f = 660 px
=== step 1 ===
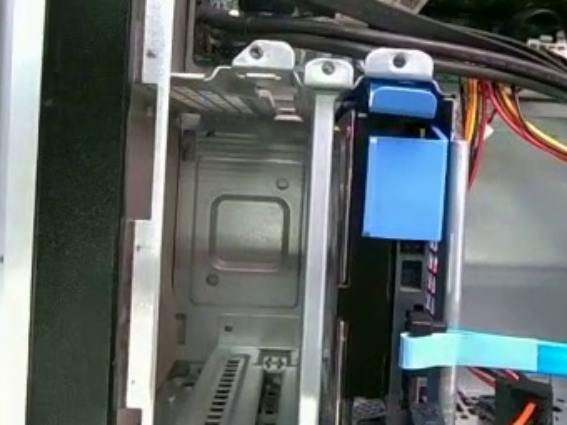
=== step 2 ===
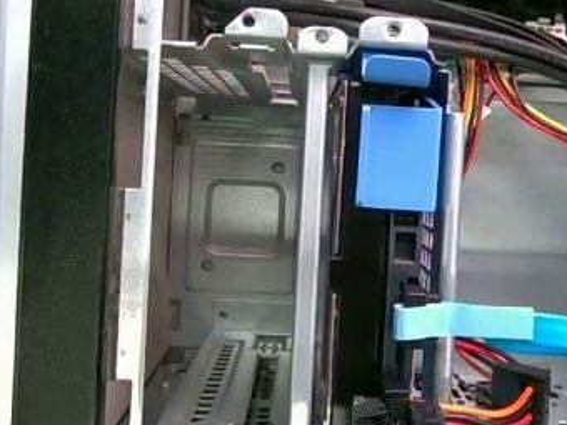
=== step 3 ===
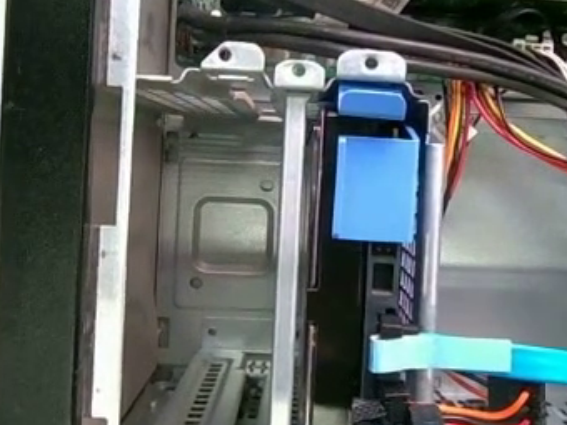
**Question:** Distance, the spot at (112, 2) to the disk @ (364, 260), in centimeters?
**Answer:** 8.6 centimetres

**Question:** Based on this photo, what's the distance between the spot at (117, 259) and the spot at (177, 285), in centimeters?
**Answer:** 16.5 centimetres

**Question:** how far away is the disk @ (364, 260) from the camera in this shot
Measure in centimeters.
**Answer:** 16.9 centimetres

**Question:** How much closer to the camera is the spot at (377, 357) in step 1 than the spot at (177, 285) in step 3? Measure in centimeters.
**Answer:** 14.8 centimetres

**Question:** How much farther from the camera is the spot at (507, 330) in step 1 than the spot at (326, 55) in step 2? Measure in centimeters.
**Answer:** 16.3 centimetres

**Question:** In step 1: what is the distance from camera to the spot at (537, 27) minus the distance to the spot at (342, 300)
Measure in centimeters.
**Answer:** 10.4 centimetres

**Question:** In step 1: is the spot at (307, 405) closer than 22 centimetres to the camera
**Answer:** Yep

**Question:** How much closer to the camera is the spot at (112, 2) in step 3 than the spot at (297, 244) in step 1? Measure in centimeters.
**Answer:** 16.9 centimetres

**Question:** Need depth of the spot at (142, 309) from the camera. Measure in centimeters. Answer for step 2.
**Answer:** 15.9 centimetres

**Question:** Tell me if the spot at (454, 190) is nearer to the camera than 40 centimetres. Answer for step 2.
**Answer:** Yep

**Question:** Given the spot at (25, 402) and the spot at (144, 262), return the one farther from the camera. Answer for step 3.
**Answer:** The spot at (144, 262)

